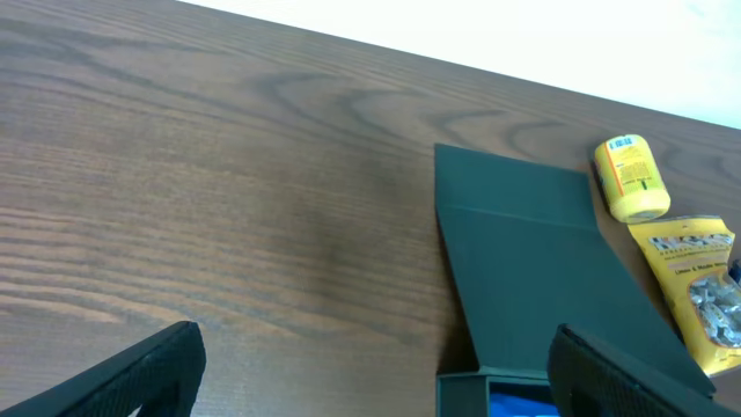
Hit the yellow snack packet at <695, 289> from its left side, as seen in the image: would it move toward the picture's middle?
no
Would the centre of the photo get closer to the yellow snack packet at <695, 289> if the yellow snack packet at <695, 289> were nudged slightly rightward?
no
